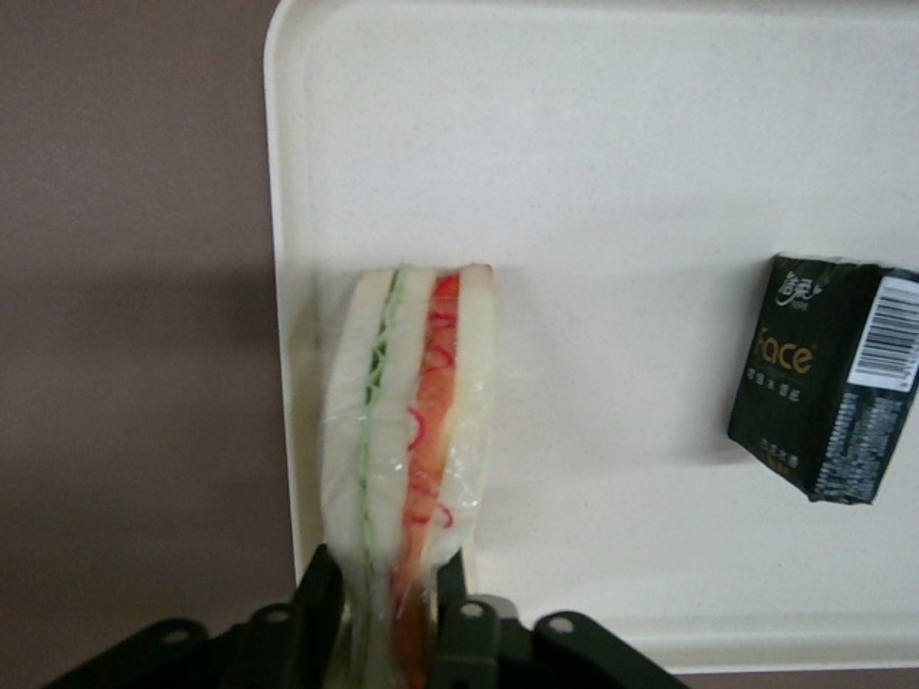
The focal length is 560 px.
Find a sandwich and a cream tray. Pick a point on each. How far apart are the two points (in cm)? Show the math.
Sandwich: pixel (405, 432), depth ≈ 14.7 cm
Cream tray: pixel (618, 172), depth ≈ 19.9 cm
Difference in the image plane ≈ 11.1 cm
Depth difference = 19.9 - 14.7 = 5.2 cm
Straight-line distance = √(difference in the image plane² + depth difference²) = √(11.1² + 5.2²) = 12.3 cm
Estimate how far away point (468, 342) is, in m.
0.167
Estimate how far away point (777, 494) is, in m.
0.231
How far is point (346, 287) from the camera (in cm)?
20.4
